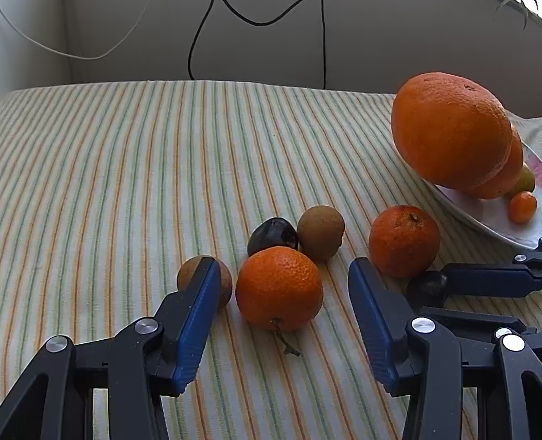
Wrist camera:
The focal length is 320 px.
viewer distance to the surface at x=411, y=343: 2.9 inches
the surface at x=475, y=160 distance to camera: 5.2 inches
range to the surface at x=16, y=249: 5.4 inches
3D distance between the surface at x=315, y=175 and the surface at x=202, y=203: 3.1 inches
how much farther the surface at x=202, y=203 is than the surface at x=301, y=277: 2.4 inches
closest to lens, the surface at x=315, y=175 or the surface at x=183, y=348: the surface at x=183, y=348
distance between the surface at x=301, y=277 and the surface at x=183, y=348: 2.3 inches
